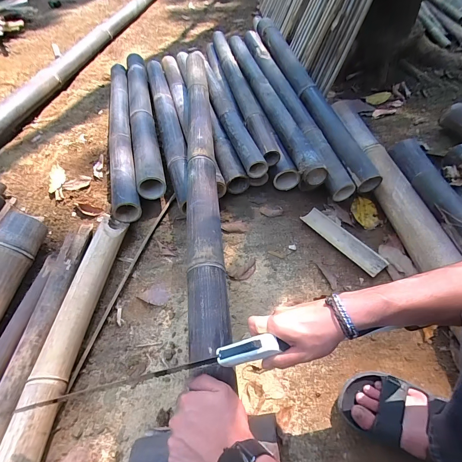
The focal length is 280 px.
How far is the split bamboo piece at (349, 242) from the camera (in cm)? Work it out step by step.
Endpoints: (309, 212), (381, 271)
Actual span ≈ 24.2 cm
Span in pixels = √((381 - 309)² + (271 - 212)²) = 93 px
Depth = focal length · actual span / span in pixels = 280 · 24.2 / 93 = 72.9 cm
